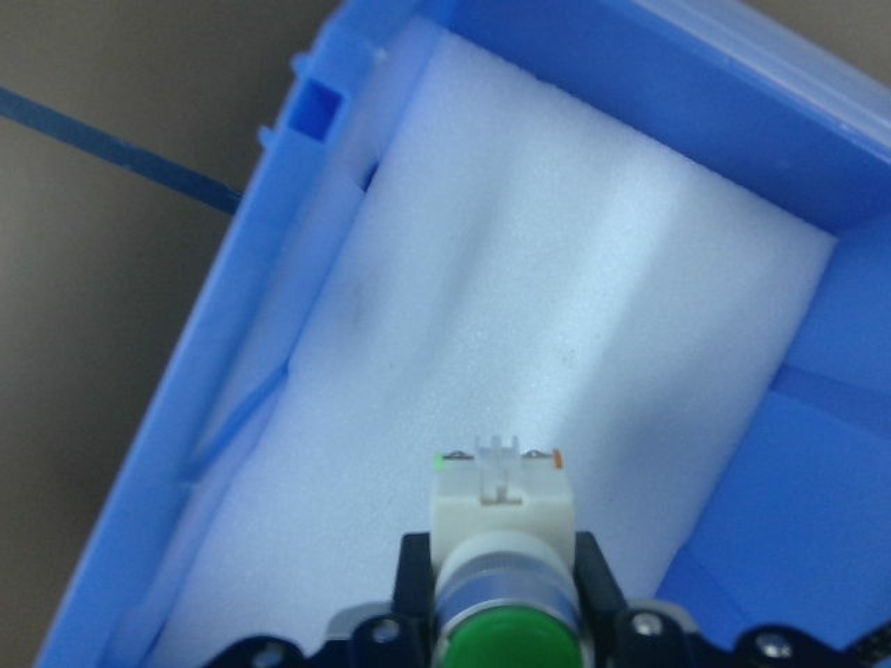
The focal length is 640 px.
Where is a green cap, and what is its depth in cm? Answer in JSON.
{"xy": [508, 636], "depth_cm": 11.2}
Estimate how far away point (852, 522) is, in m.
0.21
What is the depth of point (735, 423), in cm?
27.8
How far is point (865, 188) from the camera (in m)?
0.22
